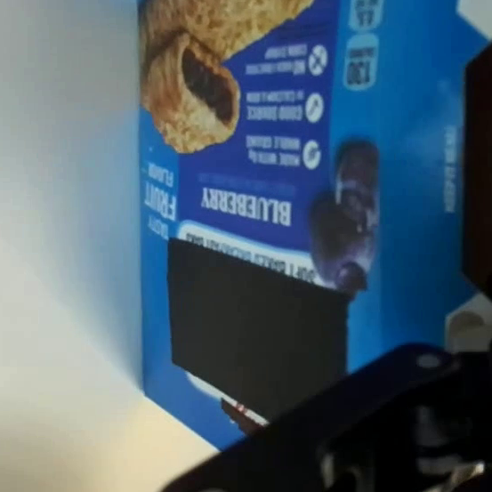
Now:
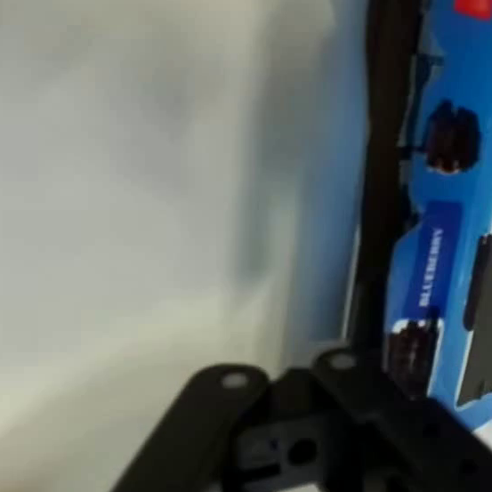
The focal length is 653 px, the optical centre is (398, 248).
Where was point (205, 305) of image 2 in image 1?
out of view
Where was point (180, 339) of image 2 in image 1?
out of view
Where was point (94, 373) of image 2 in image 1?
out of view
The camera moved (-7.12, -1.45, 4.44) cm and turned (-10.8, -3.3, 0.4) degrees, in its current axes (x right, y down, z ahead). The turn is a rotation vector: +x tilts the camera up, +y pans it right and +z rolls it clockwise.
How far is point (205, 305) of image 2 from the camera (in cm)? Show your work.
Same point in image 1: out of view, so can't triangulate
Estimated depth ≈ 17.4 cm
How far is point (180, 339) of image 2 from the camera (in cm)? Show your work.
Same point in image 1: out of view, so can't triangulate
Estimated depth ≈ 17.0 cm
